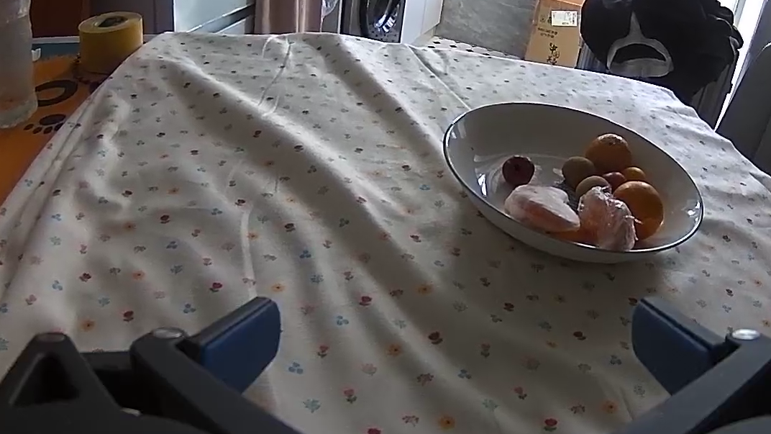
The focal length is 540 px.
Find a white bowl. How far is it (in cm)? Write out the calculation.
Location: (483, 137)
Opposite edges: (443, 143), (699, 224)
Apparent span = √((699 − 443)² + (224 − 143)²) = 269 px
Real span ≈ 20.1 cm
Depth = focal length × real span / apparent span = 540 × 20.1 / 269 = 40.3 cm
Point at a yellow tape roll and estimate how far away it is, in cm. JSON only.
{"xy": [111, 37], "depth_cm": 48.7}
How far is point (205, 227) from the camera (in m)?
0.32
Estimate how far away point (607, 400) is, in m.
0.26
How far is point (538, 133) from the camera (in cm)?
47.1
